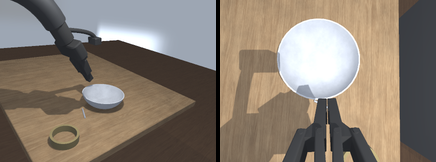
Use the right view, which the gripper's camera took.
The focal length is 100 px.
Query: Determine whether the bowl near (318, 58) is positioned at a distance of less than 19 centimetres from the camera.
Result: no
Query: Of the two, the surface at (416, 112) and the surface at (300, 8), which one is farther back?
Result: the surface at (416, 112)
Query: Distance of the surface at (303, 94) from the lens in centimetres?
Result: 21.2 centimetres
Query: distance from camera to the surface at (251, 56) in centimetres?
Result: 25.9 centimetres
